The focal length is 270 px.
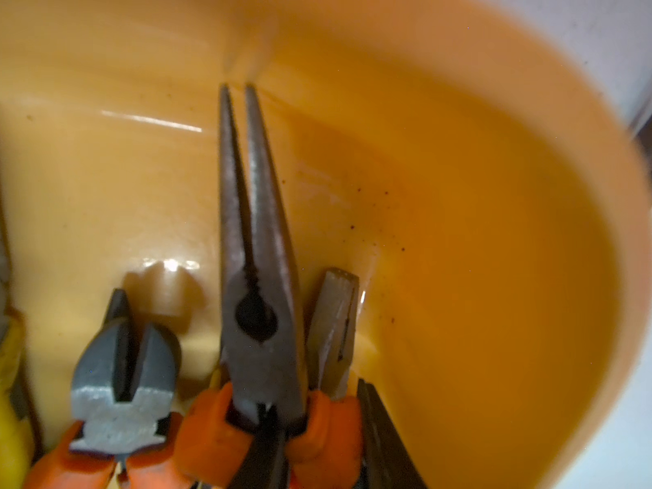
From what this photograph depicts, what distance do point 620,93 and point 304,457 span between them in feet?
0.495

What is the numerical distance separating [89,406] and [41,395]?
0.045m

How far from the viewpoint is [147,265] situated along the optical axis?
89mm

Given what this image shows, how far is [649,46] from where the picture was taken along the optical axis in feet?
0.292

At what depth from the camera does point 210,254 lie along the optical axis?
91 millimetres

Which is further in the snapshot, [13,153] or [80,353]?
[80,353]

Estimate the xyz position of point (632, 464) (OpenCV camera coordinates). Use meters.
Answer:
(0.267, 0.178, 0.233)

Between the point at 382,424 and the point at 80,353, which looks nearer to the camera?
the point at 382,424

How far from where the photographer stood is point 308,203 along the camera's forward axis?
0.290 feet

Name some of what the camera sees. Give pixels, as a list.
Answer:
- needle-nosed pliers (254, 254)
- box (457, 254)

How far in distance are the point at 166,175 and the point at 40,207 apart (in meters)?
0.035

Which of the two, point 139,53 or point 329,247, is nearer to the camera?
point 139,53

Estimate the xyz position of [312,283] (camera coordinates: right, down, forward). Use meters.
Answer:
(-0.005, 0.013, 0.099)

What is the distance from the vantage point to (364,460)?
75 millimetres

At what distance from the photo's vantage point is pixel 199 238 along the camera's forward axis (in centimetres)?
8.8

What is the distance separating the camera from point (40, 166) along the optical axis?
2.88 inches

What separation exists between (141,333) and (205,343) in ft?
0.070

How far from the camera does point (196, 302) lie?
3.83 inches
